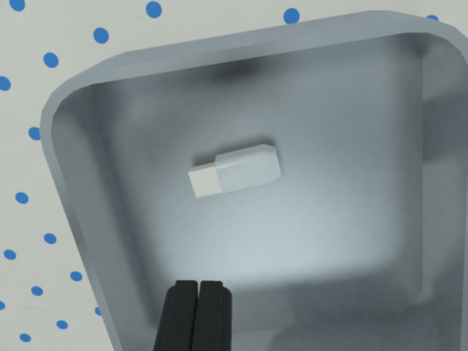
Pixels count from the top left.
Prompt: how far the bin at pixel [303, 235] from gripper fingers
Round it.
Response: about 0.15 meters

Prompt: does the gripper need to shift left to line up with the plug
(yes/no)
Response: no

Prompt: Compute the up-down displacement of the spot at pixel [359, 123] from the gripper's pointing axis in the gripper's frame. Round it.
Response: up by 0.02 meters

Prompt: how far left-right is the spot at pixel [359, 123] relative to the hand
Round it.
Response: right by 0.08 meters

